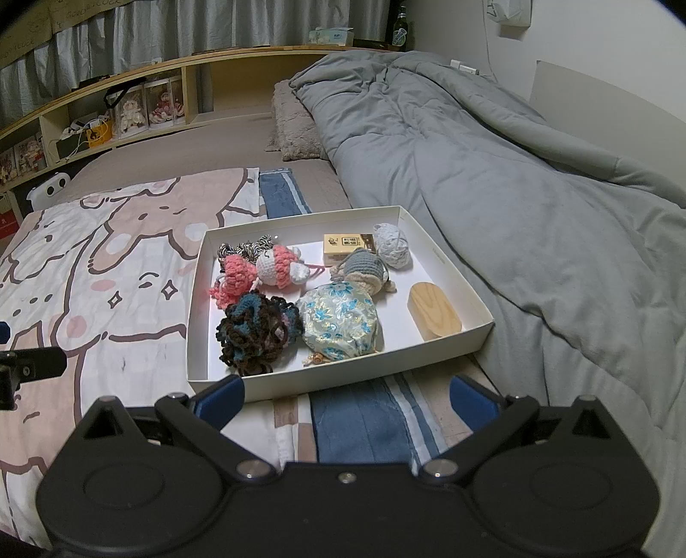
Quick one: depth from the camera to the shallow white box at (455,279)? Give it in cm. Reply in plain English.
The shallow white box at (455,279) appears at a camera distance of 38.8 centimetres.
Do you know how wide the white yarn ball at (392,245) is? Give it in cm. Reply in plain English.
The white yarn ball at (392,245) measures 4.6 centimetres across.
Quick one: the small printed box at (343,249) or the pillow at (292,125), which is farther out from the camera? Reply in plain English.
Of the pillow at (292,125) and the small printed box at (343,249), the more remote from the camera is the pillow.
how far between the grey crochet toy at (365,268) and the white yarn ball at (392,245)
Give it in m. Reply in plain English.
Going straight from the grey crochet toy at (365,268) to the white yarn ball at (392,245) covers 0.077 metres.
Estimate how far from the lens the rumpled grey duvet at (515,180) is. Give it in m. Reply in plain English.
In this image, the depth of the rumpled grey duvet at (515,180) is roughly 0.414 metres.
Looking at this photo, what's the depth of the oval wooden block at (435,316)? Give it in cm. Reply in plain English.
The oval wooden block at (435,316) has a depth from the camera of 35.8 centimetres.
